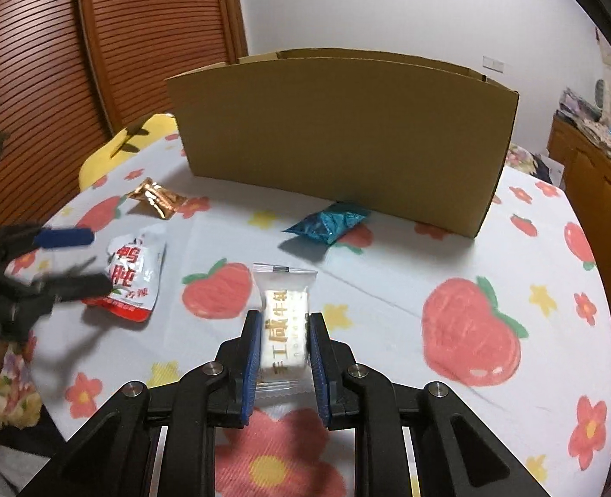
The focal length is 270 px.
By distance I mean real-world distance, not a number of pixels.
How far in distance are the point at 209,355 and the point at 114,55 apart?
36.76 inches

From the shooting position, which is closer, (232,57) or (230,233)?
(230,233)

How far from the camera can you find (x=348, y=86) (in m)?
0.15

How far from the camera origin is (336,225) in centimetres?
18.7

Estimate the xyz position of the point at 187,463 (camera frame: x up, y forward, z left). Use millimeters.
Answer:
(-47, 39, 24)

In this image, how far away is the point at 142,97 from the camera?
0.67 meters

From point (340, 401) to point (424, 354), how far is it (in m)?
0.08

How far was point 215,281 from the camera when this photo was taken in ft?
0.56

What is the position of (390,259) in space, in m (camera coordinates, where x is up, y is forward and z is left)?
(-0.007, 0.180, -0.060)

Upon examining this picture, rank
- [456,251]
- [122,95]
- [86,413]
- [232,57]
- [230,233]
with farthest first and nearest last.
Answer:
[232,57] > [122,95] > [230,233] > [456,251] > [86,413]

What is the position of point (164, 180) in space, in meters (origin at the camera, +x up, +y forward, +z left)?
(0.085, 0.289, 0.173)

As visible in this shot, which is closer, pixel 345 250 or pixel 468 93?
pixel 468 93

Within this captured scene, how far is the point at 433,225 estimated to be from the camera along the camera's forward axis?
20.0 centimetres

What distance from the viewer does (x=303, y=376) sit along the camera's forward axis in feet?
0.36

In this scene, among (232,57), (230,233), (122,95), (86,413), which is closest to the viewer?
(86,413)

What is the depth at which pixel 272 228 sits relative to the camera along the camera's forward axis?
0.686ft

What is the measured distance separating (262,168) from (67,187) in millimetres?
748

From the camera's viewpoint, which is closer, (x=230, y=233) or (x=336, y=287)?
(x=336, y=287)

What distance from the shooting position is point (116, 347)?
0.431 feet

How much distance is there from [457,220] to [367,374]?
0.16 meters

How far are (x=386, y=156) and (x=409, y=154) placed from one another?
0.71 inches

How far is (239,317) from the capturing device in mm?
151

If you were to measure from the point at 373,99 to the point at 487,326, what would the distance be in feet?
0.53
